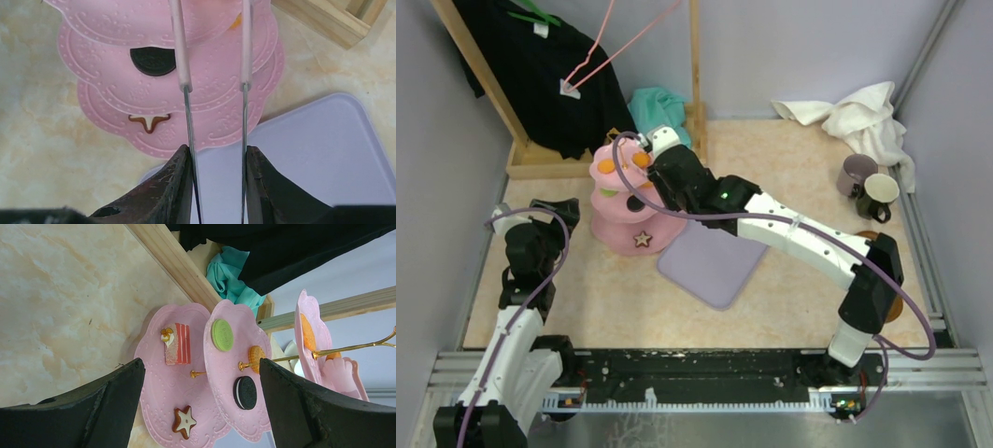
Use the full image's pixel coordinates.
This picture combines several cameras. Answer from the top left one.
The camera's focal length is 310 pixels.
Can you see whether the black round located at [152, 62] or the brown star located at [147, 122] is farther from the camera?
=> the brown star
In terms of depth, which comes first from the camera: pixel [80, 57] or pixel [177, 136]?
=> pixel [80, 57]
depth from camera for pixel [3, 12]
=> 41.5 cm
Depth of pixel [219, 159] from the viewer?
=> 38.2 cm
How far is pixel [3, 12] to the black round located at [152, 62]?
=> 26.0 cm
